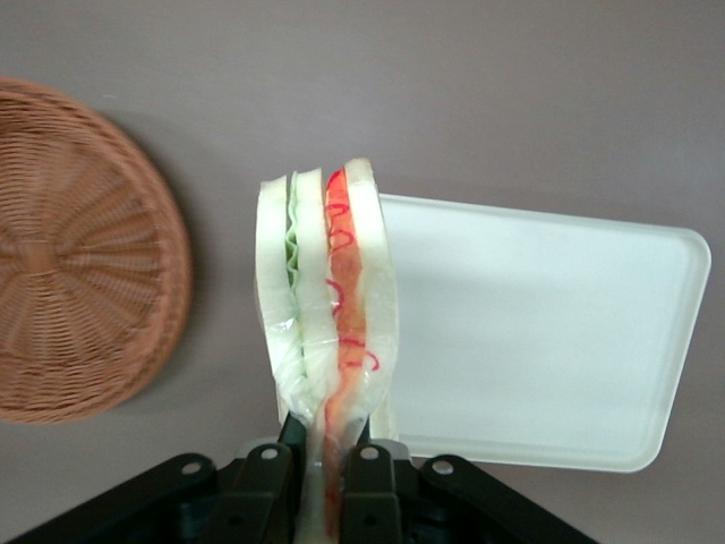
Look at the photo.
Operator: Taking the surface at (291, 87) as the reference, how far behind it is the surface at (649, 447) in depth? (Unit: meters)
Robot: ~0.083 m.
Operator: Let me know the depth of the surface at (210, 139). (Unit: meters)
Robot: ~0.402 m.
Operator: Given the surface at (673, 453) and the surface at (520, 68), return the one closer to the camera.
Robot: The surface at (520, 68).
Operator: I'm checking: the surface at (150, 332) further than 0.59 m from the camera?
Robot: No.
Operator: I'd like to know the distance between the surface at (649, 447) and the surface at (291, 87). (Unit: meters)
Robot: ~0.527 m.
